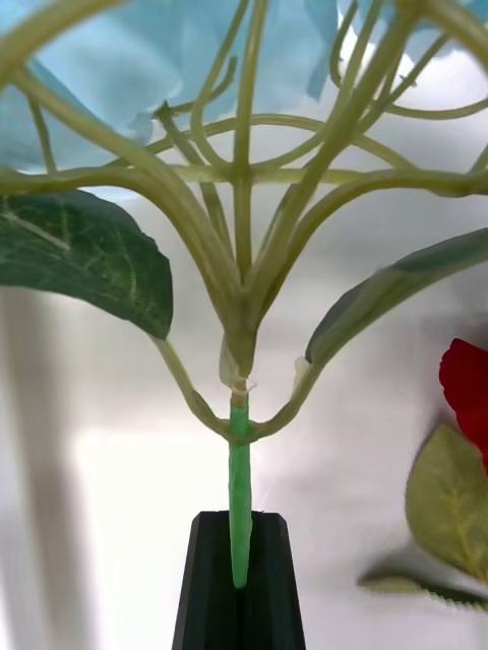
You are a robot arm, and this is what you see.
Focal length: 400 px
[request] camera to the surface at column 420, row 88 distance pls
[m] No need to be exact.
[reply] That's 0.14 m.
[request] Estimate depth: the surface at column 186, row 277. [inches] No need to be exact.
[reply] Close to 6 in.
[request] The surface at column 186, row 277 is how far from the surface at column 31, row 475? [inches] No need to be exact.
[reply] ~4 in
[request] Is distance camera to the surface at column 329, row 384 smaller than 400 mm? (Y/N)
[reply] Y
